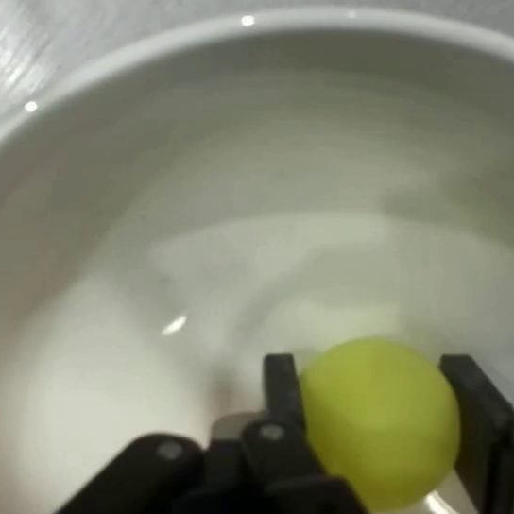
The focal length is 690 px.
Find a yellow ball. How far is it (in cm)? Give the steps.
Position in the image: (380, 431)
Endpoints: (340, 344), (426, 496)
Apparent size = sqrt((426 - 340)^2 + (496 - 344)^2) = 175 px
Actual size: about 3.7 cm
Distance from the camera = focal length * actual size / apparent size = 690 * 3.7 / 175 = 14.6 cm
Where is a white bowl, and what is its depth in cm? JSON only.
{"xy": [329, 23], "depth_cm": 10.1}
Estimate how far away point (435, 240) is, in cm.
16.1
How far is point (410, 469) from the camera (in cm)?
14.6
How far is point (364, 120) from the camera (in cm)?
13.8
